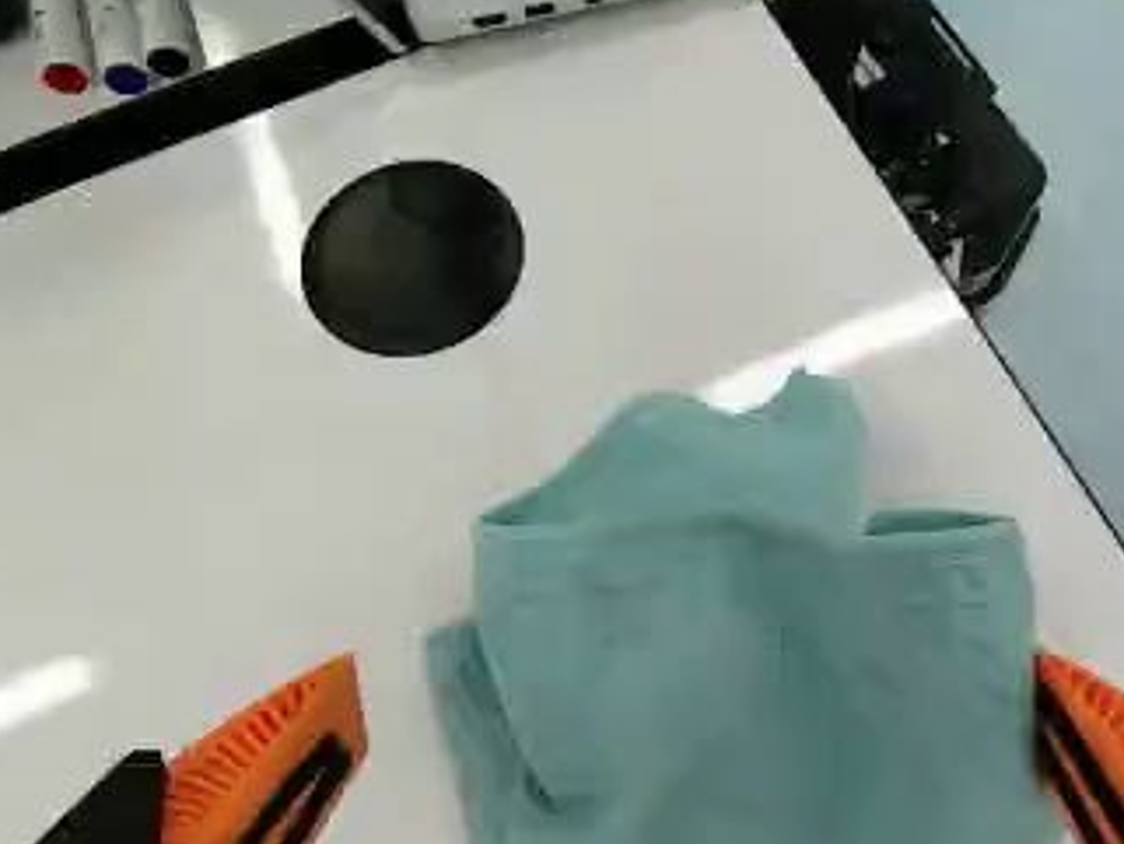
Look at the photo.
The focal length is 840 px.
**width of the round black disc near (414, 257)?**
8.7 centimeters

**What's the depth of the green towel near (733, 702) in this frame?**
22.8 centimeters

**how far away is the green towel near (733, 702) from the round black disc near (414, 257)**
22.4 centimeters

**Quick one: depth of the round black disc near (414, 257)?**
33.8 centimeters

